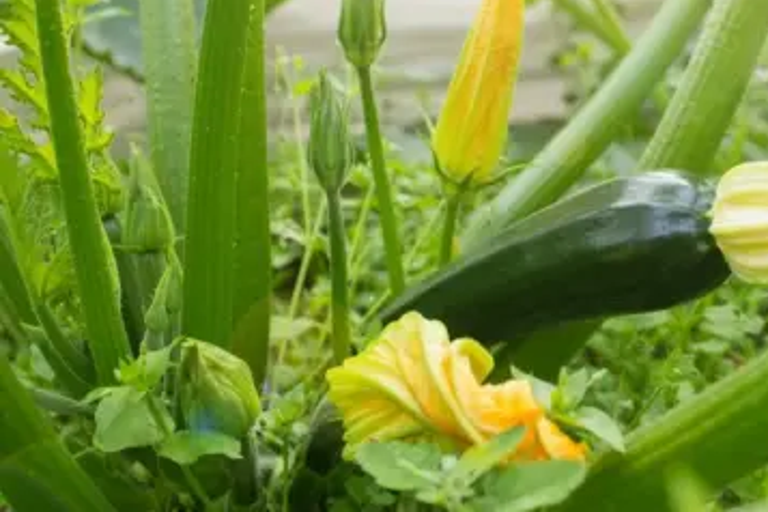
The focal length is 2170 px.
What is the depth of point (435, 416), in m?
0.83
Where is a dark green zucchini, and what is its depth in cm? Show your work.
Location: (581, 263)
Opposite edges: (384, 319), (706, 224)
Size in pixels = √((706 − 384)² + (319 − 224)²) = 336 px
Physical size ≈ 14.2 cm
Distance from the camera = focal length × physical size ÷ size in pixels = 2170 × 14.2 ÷ 336 = 91.7 cm
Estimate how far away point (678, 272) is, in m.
0.90
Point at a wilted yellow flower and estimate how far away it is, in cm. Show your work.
Location: (437, 394)
Opposite edges: (330, 371), (584, 446)
Size in pixels = √((584 − 330)² + (446 − 371)²) = 265 px
Physical size ≈ 10.2 cm
Distance from the camera = focal length × physical size ÷ size in pixels = 2170 × 10.2 ÷ 265 = 83.5 cm
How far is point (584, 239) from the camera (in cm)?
91.2
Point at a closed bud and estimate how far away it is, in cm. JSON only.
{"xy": [485, 78], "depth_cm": 94.7}
